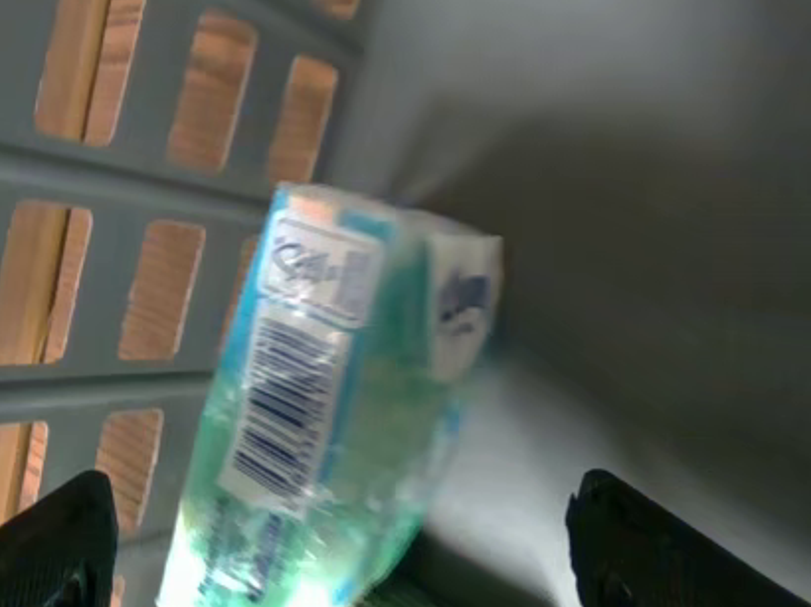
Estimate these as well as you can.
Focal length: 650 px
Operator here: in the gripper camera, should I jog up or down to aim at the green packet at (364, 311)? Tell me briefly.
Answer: Nudge it up.
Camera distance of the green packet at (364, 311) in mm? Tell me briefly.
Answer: The green packet at (364, 311) sits about 92 millimetres away.
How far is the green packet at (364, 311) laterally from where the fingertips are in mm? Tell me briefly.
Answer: Just about 5 millimetres to the right.
